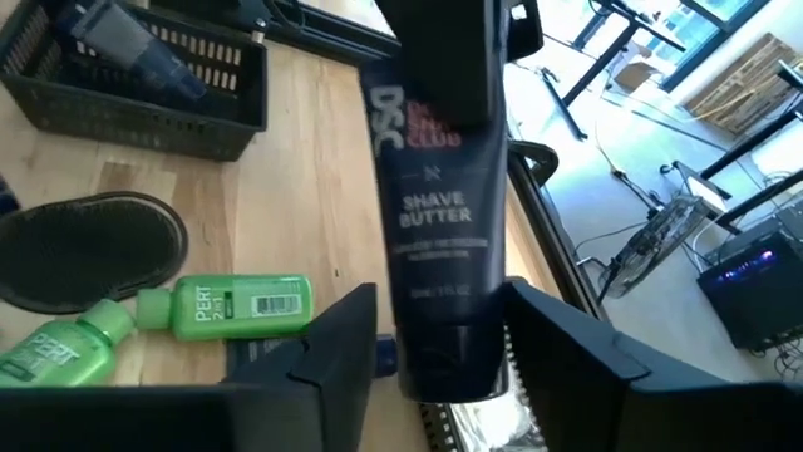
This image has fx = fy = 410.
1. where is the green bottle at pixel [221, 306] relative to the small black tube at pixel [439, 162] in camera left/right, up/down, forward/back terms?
11.6 cm left, 6.1 cm down and 14.3 cm forward
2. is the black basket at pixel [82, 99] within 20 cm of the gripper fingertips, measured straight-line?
No
